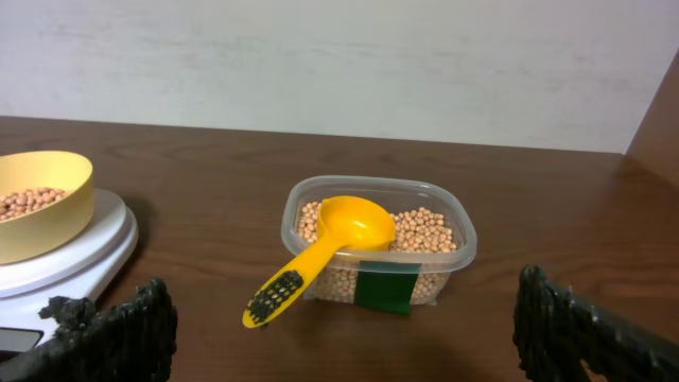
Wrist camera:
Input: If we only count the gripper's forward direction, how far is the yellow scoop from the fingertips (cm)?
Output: 17.9 cm
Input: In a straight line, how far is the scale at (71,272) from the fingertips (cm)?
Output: 27.6 cm
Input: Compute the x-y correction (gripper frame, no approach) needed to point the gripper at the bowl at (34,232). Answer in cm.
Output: Left by 22.5 cm, down by 6.4 cm
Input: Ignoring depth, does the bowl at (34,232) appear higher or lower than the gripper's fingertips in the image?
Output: Higher
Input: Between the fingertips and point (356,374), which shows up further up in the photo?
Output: The fingertips
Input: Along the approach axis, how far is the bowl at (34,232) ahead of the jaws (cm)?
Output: 14.3 cm
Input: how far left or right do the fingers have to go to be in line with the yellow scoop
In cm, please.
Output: Right by 1.6 cm
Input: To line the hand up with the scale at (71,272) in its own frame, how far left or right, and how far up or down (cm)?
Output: Left by 21.1 cm, down by 10.1 cm
